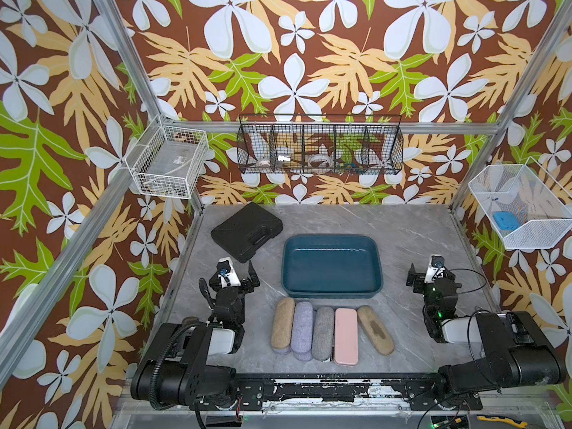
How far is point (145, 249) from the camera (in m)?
0.875
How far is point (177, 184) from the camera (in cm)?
78.1
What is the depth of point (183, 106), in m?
0.906
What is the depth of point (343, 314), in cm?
84.4
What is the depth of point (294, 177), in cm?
115.1
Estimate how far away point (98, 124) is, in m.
0.678
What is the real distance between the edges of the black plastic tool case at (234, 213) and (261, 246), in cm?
18.6
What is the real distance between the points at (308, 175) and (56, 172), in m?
0.792
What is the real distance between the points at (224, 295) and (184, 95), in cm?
67.1
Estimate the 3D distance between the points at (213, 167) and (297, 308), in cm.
67.4
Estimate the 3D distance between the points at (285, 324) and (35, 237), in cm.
61.0
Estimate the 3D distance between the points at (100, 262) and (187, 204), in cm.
54.8
